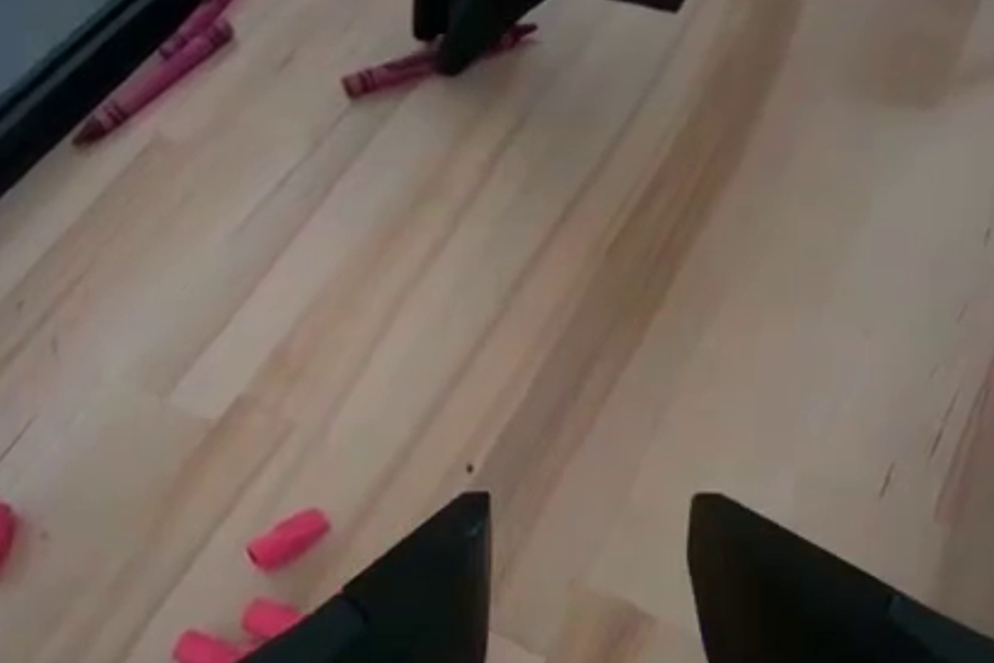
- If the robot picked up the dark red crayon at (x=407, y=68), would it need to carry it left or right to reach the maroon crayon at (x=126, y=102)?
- Left.
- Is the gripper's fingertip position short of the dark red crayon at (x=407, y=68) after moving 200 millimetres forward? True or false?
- True.
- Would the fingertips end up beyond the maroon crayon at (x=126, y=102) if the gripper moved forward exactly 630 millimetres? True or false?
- True.
